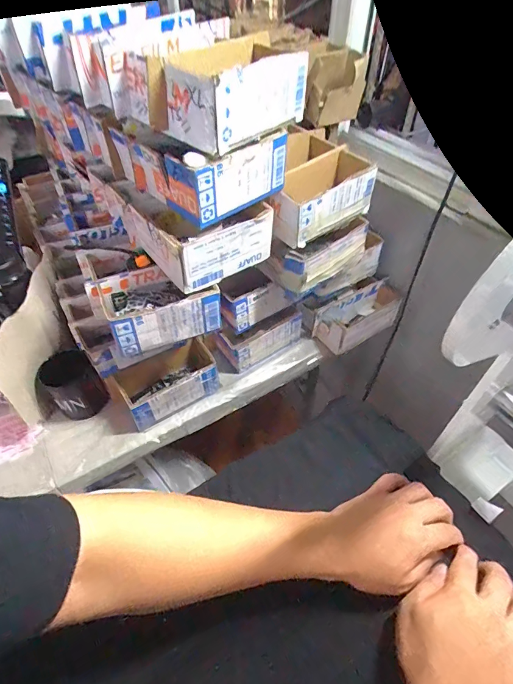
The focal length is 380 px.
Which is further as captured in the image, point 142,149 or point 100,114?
point 100,114

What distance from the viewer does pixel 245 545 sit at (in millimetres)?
316

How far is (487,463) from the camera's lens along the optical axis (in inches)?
22.64

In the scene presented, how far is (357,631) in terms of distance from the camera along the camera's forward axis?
1.185 feet

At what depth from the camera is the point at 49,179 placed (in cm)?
90.5

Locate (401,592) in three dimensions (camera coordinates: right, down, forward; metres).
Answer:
(0.134, 0.231, 0.351)

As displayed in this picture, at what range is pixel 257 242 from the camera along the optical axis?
0.54 m

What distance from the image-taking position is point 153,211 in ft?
1.72

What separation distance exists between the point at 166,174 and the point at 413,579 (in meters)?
0.51

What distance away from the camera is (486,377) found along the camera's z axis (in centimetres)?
38.9

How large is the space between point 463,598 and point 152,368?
533 mm

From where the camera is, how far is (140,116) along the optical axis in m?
0.48

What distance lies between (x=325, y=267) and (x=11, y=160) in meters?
1.15

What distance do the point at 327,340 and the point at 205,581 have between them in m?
0.50

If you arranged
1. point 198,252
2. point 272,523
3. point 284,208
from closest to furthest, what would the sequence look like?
point 272,523 → point 198,252 → point 284,208

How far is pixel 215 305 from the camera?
541 millimetres

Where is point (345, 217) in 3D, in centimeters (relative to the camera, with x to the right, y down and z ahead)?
(13.9, -19.5, 59.4)

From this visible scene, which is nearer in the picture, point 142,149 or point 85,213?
point 142,149

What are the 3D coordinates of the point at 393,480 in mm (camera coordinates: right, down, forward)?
(153, 154, 421)

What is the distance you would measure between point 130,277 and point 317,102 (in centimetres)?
43.2

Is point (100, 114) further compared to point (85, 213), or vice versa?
point (85, 213)

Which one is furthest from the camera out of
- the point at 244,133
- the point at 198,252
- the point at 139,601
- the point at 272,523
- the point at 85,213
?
the point at 85,213

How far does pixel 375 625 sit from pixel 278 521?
0.14 metres
